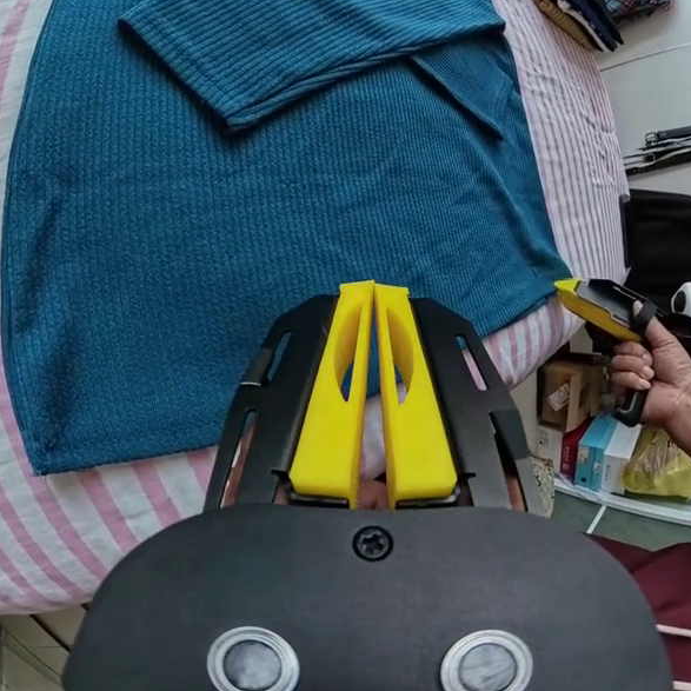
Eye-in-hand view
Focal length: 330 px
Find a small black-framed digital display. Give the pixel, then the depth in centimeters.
I don't see the small black-framed digital display anywhere in the frame.
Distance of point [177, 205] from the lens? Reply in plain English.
Around 18.7 centimetres.
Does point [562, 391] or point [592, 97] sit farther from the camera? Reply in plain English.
Point [562, 391] is deeper.
